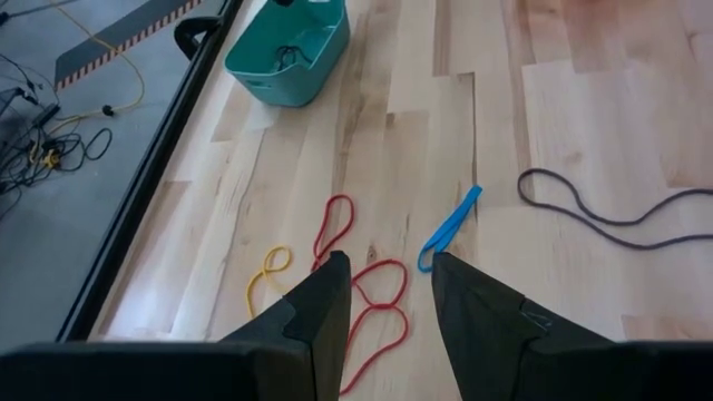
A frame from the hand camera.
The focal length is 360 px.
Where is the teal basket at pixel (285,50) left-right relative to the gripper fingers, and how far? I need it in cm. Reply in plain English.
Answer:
About 10.8 centimeters left.
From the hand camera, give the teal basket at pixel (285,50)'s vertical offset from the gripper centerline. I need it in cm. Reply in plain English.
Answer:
About 8.3 centimeters up.
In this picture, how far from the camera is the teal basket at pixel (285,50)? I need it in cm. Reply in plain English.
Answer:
I'd say 46.7 centimeters.
